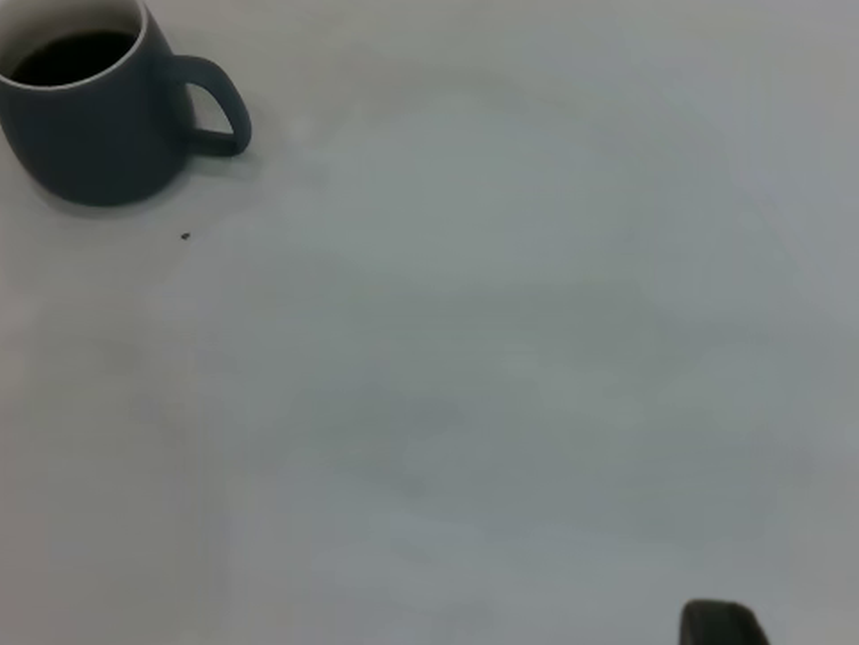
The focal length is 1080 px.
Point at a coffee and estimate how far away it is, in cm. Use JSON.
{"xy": [79, 57], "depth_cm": 58.9}
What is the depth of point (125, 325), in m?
0.553
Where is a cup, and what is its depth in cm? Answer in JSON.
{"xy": [106, 116], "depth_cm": 53.9}
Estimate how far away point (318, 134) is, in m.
0.620
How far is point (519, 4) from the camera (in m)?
0.678
